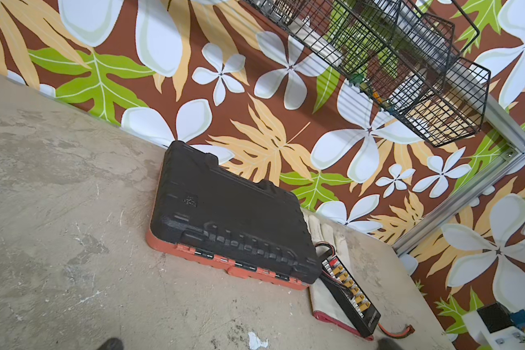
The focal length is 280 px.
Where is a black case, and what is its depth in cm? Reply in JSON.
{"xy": [236, 218], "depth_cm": 39.3}
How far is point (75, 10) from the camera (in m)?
0.415
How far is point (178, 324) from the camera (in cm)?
30.7
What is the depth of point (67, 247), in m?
0.298
